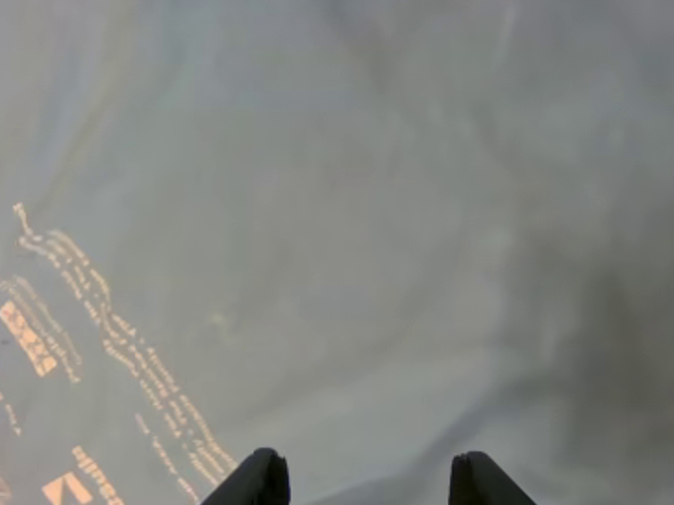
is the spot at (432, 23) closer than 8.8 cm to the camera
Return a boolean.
False

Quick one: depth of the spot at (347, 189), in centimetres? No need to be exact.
19 cm.

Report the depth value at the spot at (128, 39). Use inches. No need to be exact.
8 in.

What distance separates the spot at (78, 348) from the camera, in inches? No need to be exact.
11 in.

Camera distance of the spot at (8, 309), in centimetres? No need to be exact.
29 cm.

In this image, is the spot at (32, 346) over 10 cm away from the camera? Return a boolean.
True

